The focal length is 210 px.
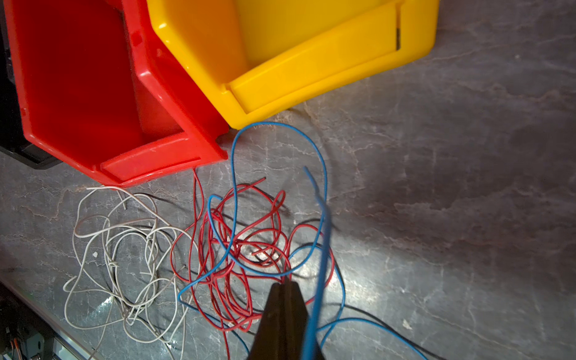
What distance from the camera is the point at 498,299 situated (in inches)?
4.92

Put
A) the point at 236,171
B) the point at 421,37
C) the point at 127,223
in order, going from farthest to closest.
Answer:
the point at 127,223, the point at 236,171, the point at 421,37

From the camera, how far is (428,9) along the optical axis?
88mm

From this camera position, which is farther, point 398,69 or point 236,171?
point 236,171

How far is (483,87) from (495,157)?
3.7cm

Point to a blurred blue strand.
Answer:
(324, 268)

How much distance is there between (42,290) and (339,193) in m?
0.430

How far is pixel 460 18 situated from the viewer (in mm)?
122

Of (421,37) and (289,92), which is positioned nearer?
(421,37)

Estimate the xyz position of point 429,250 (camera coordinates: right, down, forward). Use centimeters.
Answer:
(8.9, 4.1, 13.5)

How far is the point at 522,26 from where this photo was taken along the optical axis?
0.375 feet

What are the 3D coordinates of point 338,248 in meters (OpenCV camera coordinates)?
(0.036, 0.046, 0.152)

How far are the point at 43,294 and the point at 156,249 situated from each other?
0.787 ft

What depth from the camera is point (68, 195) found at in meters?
0.256

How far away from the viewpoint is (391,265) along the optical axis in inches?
5.59

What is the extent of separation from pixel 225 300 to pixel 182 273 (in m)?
0.054

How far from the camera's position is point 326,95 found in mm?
149

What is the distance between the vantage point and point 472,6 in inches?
4.72
